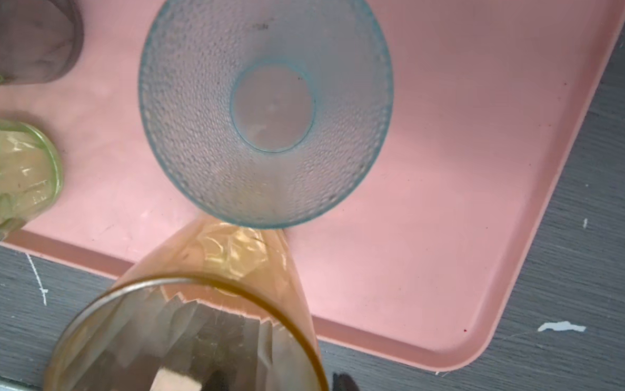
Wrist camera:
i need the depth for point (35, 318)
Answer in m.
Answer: 0.236 m.
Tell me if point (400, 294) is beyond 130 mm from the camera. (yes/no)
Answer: Yes.
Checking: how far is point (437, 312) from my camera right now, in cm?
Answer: 25.6 cm.
